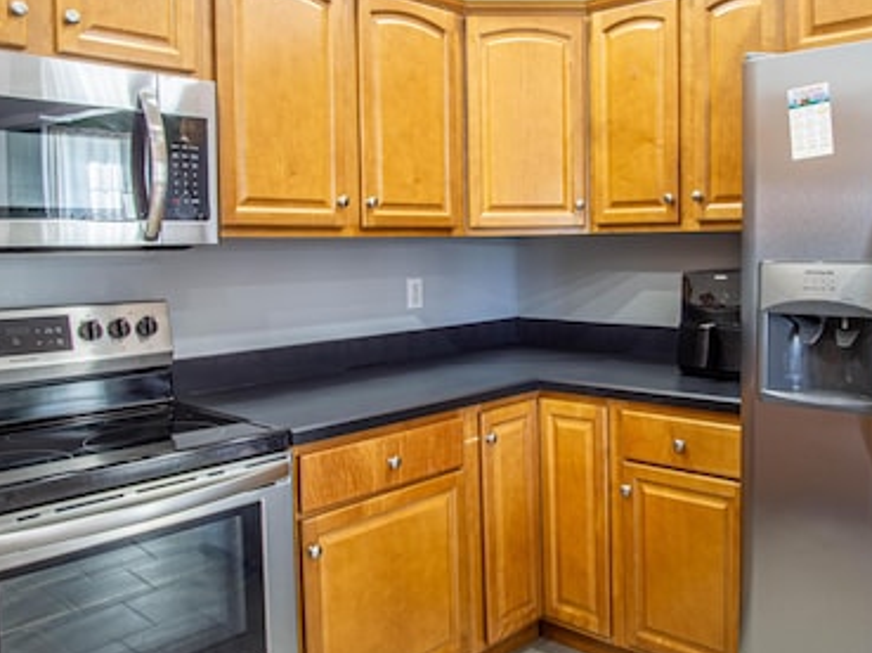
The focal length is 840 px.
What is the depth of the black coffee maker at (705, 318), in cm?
257.8
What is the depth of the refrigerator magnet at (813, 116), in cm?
185.6
